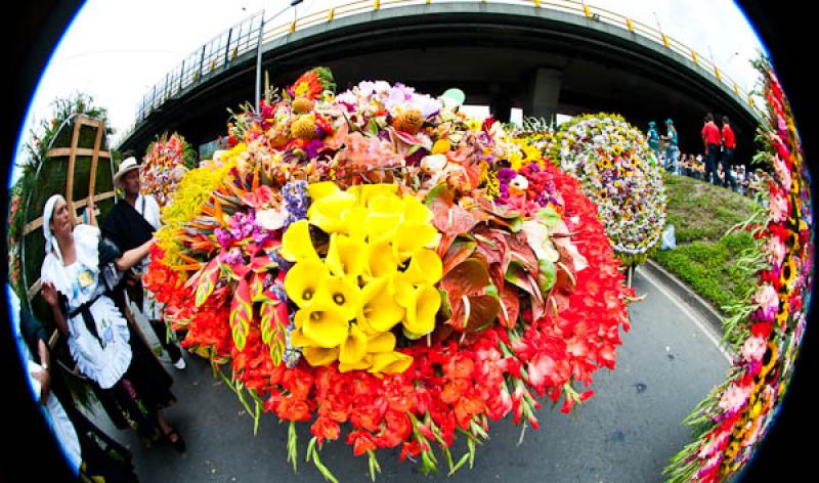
- the white head scarf camera depth (m): 2.41
- the man wearing white hat distance from viewpoint (m): 3.11
